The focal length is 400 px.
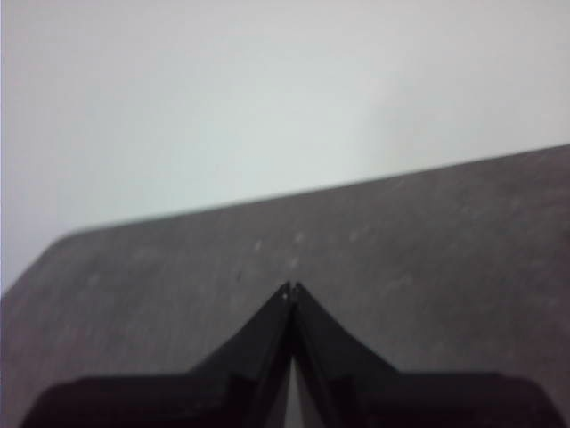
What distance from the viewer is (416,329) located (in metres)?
0.404

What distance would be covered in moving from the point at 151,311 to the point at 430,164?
59.0cm

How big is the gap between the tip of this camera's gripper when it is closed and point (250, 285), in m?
0.394

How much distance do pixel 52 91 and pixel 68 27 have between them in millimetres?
108

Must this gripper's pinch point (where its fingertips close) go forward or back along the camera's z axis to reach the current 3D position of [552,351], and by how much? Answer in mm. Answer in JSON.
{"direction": "forward", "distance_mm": 223}

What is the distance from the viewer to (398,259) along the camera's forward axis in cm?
52.5

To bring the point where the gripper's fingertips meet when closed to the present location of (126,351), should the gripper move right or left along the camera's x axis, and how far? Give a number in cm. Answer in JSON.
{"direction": "left", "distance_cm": 17.7}

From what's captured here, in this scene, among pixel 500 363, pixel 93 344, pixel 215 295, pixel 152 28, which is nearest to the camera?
pixel 500 363

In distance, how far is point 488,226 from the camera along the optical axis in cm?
57.3

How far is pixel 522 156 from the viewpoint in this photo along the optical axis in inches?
31.41

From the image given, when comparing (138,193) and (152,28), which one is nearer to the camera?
(152,28)

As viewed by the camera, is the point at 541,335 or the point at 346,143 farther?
the point at 346,143

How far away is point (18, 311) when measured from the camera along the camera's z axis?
53.8 centimetres

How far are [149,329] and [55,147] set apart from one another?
436 millimetres

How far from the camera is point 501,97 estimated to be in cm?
77.2

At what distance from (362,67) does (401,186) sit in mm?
226

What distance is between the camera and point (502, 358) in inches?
14.00

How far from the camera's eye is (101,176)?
746 mm

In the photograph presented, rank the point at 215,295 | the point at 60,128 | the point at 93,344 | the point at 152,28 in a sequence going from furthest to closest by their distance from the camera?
the point at 60,128, the point at 152,28, the point at 215,295, the point at 93,344

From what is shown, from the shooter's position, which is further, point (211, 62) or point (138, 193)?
point (138, 193)

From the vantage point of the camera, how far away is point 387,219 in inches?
24.97

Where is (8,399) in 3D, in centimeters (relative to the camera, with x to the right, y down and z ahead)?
(-27.5, 18.0, 39.0)

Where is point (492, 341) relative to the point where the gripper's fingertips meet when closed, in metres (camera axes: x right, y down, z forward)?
(0.186, 0.091, 0.242)

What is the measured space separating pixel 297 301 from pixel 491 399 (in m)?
0.066

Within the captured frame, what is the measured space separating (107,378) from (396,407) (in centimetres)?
4.0

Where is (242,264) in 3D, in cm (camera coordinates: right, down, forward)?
(-6.9, 7.0, 56.9)

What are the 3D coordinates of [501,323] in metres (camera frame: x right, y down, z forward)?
(0.204, 0.106, 0.396)
